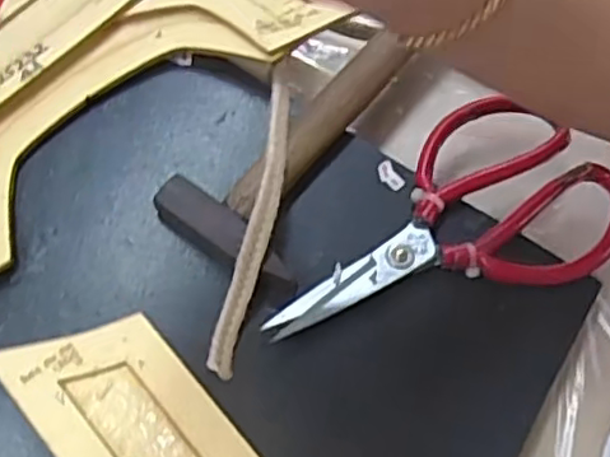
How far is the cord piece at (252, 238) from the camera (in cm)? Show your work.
Edge pixels: (289, 69), (219, 377)
Real span ≈ 15.7 cm
Span in the image = sqrt((289 - 219)^2 + (377 - 69)^2) = 316 px
Focal length ≈ 760 px
Distance from the camera = focal length * real span / span in the image = 760 * 15.7 / 316 = 37.8 cm
